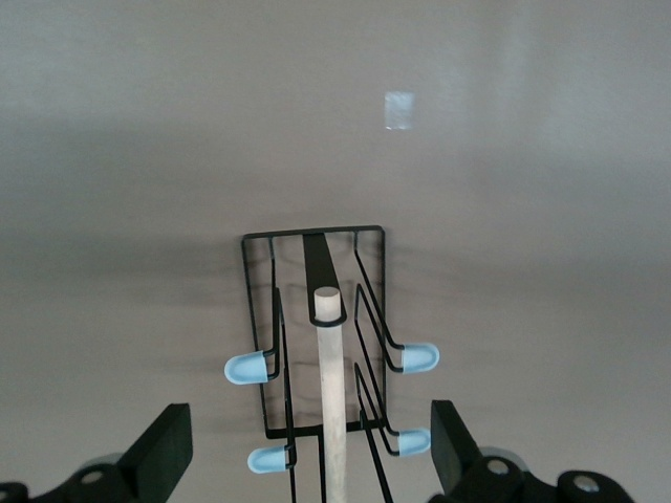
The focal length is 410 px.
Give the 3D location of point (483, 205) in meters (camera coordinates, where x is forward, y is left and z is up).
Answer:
(0.383, -0.137, 0.047)

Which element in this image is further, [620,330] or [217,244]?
[620,330]

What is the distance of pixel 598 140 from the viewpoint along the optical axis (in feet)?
1.224

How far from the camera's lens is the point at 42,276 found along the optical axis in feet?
1.194

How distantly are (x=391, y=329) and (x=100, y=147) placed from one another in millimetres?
313

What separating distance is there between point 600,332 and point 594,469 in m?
0.205

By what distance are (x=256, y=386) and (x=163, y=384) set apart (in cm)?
9.4

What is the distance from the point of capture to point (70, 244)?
0.357 meters

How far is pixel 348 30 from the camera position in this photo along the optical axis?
0.323 m

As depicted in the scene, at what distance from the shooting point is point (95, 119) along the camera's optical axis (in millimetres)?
326

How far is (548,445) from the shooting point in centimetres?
49.3

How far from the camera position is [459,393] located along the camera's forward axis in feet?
1.488

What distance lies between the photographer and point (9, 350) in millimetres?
384

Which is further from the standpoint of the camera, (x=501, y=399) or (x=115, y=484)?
(x=501, y=399)

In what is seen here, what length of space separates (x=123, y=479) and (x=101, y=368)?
0.351 m

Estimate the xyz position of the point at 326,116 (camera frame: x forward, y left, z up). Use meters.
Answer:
(0.343, 0.010, 0.118)

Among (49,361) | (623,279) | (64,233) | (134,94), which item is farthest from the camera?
(623,279)

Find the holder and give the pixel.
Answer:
(315,246)
